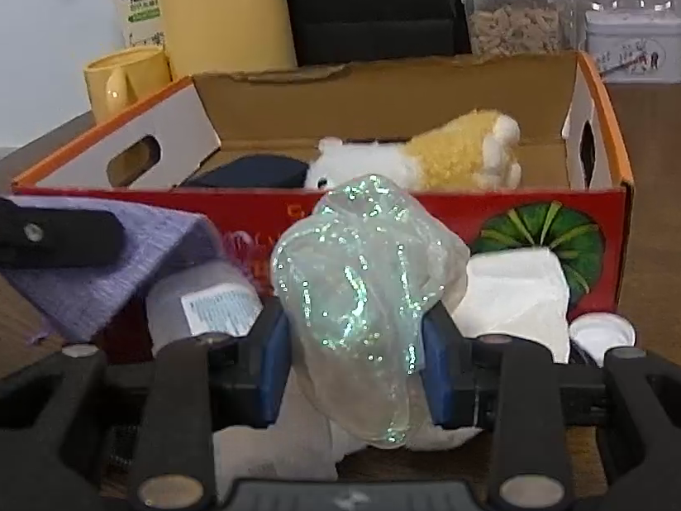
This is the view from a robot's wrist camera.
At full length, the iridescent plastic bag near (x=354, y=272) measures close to 55 millimetres.
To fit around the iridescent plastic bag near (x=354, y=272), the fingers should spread 32 millimetres.
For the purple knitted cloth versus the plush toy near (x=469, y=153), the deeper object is the plush toy.
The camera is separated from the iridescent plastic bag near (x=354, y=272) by 125 millimetres.
